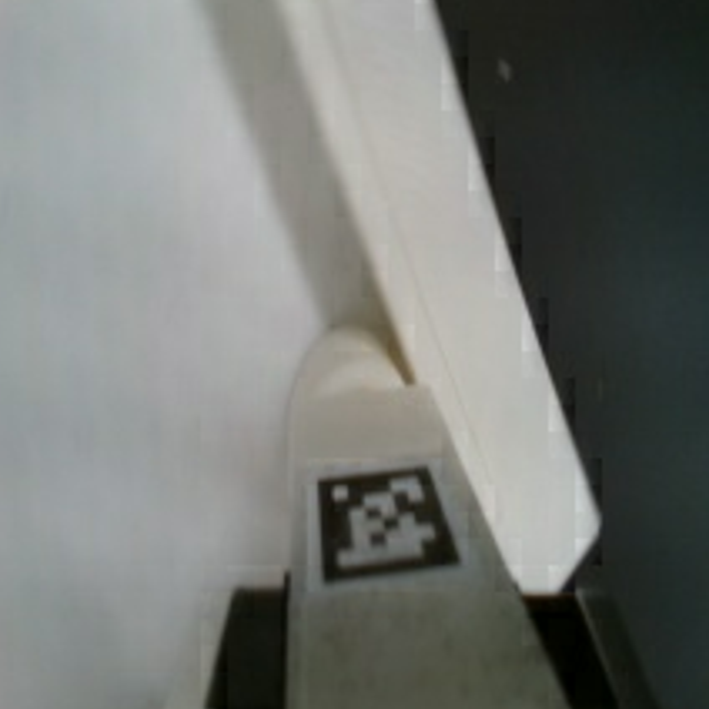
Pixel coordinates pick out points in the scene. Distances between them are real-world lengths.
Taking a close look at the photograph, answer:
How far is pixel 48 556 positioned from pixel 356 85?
0.345 ft

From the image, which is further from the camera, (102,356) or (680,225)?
(680,225)

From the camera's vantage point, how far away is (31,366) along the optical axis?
13.4cm

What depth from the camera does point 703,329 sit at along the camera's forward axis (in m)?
0.165

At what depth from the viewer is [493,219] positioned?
0.393ft

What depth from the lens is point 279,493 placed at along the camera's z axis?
0.147m

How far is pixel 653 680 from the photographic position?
0.581ft

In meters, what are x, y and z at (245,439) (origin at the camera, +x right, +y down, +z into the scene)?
(-0.029, 0.013, 0.144)

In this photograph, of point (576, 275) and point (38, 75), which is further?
point (576, 275)

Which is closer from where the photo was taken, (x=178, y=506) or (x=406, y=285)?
(x=406, y=285)

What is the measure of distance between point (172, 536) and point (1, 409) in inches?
1.77

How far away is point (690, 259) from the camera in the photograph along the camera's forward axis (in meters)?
0.161

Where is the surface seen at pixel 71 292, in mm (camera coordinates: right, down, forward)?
(-70, -9, 134)

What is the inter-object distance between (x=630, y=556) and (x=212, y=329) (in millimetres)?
137

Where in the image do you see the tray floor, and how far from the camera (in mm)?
(122, 312), 136 mm

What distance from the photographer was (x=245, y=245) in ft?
0.453

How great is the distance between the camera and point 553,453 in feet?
0.426

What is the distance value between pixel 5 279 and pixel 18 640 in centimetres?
5.4

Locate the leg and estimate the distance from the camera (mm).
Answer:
(456, 285), 121 mm
